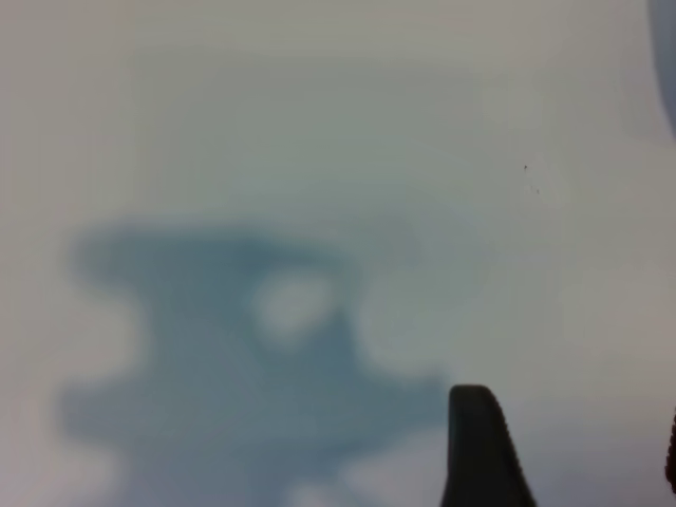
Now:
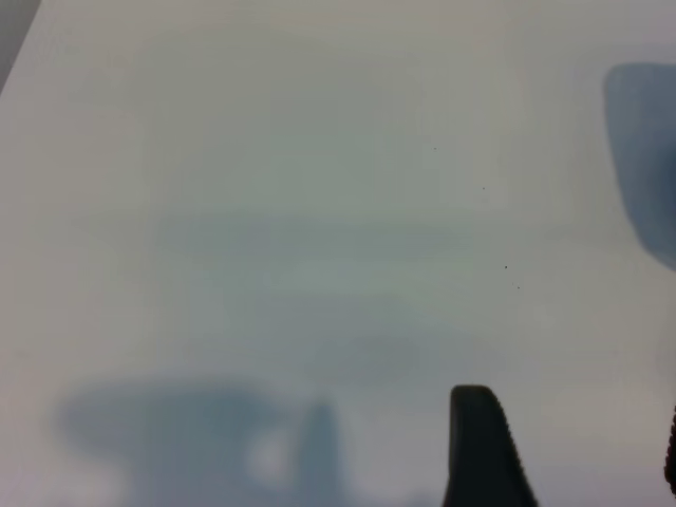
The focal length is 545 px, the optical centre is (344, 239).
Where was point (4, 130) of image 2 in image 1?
out of view
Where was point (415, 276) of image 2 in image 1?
[427, 211]
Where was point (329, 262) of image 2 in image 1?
[331, 196]
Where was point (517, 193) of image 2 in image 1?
[547, 112]
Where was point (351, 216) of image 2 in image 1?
[356, 140]
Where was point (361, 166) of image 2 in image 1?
[369, 79]
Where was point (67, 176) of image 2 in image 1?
[29, 94]
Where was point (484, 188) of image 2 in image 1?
[510, 106]
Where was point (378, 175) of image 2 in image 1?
[388, 91]
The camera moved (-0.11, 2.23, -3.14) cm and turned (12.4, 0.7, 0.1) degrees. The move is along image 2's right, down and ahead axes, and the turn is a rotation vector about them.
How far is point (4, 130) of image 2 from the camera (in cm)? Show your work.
Same point in image 1: out of view, so can't triangulate
Estimated depth ~ 30.4 cm
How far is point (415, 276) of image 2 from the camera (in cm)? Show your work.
Same point in image 1: (427, 211)
Lens distortion: small
Corrected for the turn = (427, 211) rotated by (-12.4, -0.7, -0.1) degrees = (421, 330)
Parallax in y = 330 - 276 = 54 px
Pixels from centre = 330 - 239 = 91 px
Depth = (focal length * move down - pixels from centre * move ahead) / parallax = (545 * 2.23 - 91 * (-3.14)) / 54 = (1215.35 - (-285.74)) / 54 = 1501.09 / 54 = 27.8 cm
